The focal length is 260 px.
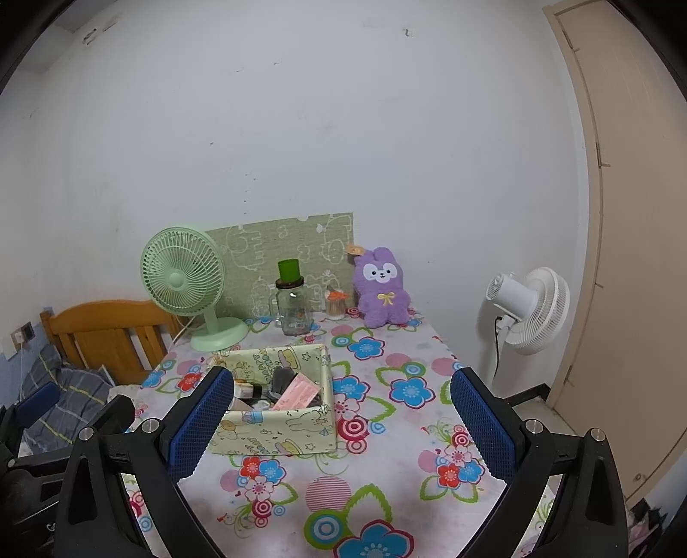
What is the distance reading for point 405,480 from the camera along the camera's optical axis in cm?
27.2

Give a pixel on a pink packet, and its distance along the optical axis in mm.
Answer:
(297, 394), 361 mm

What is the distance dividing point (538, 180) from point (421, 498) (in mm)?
1055

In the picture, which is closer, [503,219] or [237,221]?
[237,221]

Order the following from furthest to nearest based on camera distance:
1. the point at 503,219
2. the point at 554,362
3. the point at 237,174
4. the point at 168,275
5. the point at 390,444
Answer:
the point at 554,362 → the point at 503,219 → the point at 237,174 → the point at 168,275 → the point at 390,444

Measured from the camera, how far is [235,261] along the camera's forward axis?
2.409 feet

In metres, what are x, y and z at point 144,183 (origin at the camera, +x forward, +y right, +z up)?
(0.606, -0.619, 0.350)

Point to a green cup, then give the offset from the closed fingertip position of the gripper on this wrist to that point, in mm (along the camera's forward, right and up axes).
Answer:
(289, 270), offset (496, -125, 93)

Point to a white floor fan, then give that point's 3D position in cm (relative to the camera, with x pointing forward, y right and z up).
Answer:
(530, 309), at (65.4, 57.6, -4.7)

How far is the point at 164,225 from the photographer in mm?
665

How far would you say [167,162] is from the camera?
1.966ft

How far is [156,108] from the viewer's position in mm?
520

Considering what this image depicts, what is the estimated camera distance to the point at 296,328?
2.145 feet

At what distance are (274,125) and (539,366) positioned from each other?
5.023 feet

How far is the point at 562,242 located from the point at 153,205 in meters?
1.543

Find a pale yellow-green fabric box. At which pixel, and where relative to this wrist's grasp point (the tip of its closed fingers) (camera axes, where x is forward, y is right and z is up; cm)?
(275, 434), offset (17.3, -8.7, -14.5)

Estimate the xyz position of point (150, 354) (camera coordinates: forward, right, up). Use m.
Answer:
(0.769, -0.698, -0.220)

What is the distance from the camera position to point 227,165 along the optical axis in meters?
0.635

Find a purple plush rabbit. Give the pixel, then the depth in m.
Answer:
[382, 289], 0.671 m

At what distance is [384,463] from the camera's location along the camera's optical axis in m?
0.304

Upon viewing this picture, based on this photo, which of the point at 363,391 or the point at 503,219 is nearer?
the point at 363,391

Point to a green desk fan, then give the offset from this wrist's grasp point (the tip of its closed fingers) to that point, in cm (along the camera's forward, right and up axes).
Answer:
(185,279), offset (37.4, -34.0, 6.8)

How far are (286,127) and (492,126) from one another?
66.7 centimetres
